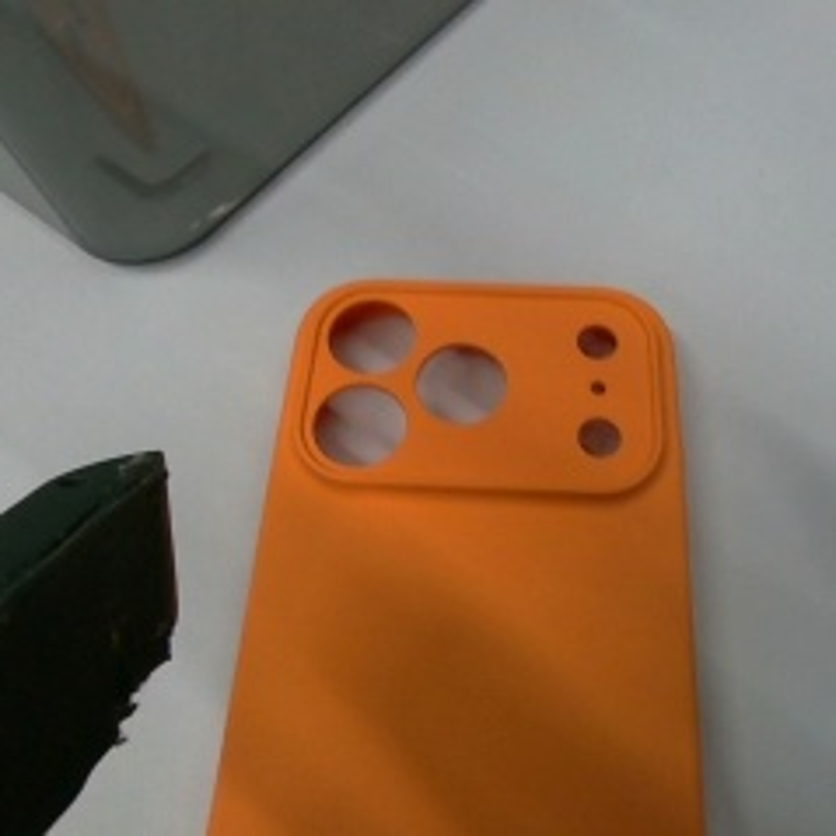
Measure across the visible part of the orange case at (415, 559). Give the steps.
True size: about 7.3 cm
Edge pixels: (257, 559), (687, 559)
Size in the image = 687 - 257 = 430 px
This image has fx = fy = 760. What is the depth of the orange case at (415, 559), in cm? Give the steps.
Distance from the camera = focal length * true size / size in the image = 760 * 7.3 / 430 = 12.9 cm
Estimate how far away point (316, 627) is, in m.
0.126
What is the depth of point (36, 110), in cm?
13.1
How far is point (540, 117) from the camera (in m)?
0.189
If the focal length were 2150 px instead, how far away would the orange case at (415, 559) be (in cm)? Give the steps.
Distance from the camera = focal length * true size / size in the image = 2150 * 7.3 / 430 = 36.5 cm
